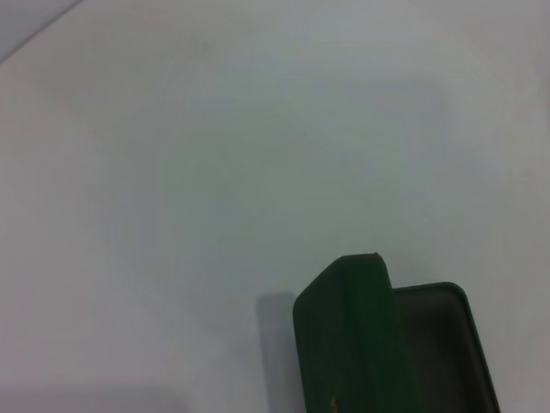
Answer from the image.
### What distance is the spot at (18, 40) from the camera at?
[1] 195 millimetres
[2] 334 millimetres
2

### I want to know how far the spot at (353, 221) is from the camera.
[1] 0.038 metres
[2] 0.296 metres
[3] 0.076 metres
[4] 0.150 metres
2

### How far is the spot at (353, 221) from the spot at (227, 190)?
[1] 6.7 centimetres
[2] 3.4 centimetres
1

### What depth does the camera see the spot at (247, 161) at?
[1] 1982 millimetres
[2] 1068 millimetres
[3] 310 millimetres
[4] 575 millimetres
3

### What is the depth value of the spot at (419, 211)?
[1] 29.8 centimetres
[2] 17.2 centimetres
1

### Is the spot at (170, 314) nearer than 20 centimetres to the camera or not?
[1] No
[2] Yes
1

